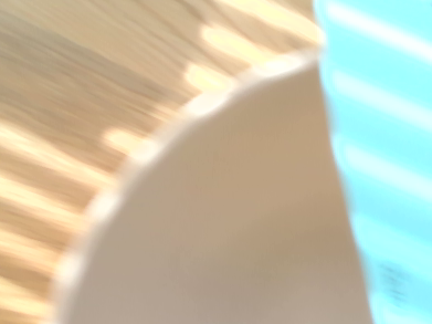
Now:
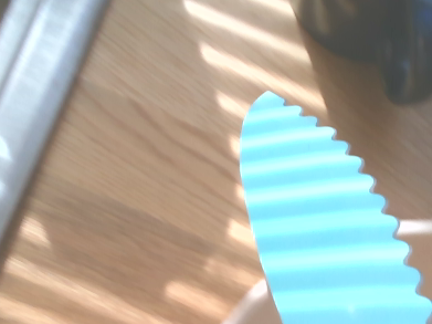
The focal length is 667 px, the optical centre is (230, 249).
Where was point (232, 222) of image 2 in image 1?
[190, 66]
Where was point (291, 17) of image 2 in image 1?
out of view
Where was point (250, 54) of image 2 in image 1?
out of view
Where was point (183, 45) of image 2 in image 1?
out of view
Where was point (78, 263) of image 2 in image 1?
[5, 103]
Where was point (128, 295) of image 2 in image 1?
[63, 143]
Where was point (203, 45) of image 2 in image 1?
out of view
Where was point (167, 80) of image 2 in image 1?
out of view
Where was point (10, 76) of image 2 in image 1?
out of view
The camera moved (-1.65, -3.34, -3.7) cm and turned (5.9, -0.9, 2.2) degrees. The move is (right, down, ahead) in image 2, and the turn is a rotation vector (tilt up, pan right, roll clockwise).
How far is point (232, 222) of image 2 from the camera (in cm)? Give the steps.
In image 1: (190, 66)
Lens distortion: small
With the camera's turn undone = (190, 66) rotated by (-5.9, 0.9, -2.2) degrees = (196, 140)
Shift in y = 140 - 222 = -82 px
Pixels from centre = 140 - 249 = -109 px
Depth = (focal length · move down - pixels from centre · move ahead) / shift = (667 · (-3.34) - (-109) · (-3.7)) / (-82) = (-2227.78 - 403.3) / (-82) = -2631.08 / (-82) = 32.1 cm
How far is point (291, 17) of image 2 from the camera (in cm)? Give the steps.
In image 1: out of view, so can't triangulate
Depth by eye ≈ 33.6 cm
